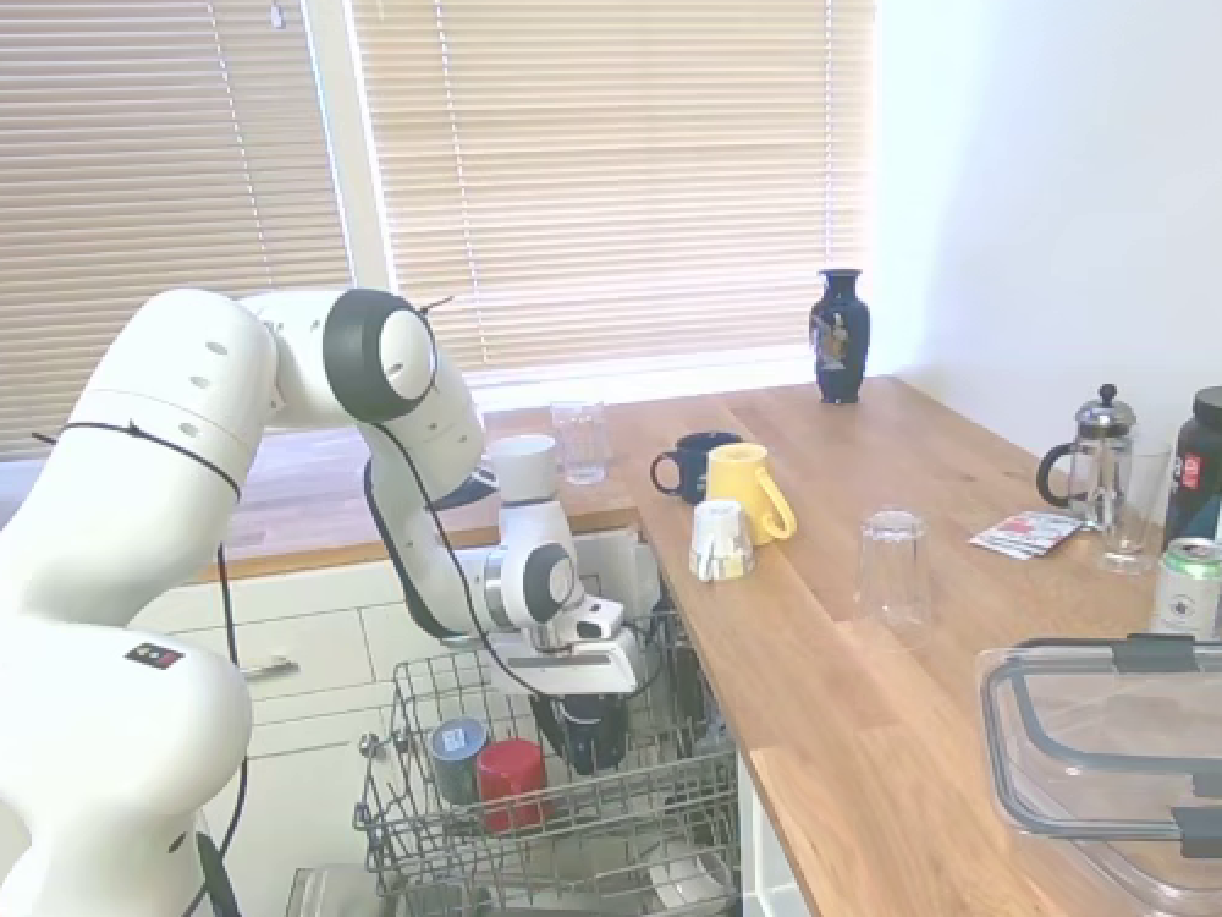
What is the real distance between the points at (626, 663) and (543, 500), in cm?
22.3
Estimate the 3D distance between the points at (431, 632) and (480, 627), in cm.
5.7
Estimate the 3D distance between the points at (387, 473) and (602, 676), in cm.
39.8
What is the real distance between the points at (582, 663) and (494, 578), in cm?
19.6
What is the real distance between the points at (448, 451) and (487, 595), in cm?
21.7
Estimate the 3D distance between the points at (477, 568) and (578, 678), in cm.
22.0
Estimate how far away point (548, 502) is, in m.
1.133
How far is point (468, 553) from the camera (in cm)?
107.3
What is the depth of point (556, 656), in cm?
119.4
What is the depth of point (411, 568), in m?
1.027
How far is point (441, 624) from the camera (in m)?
1.068
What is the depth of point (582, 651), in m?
1.181
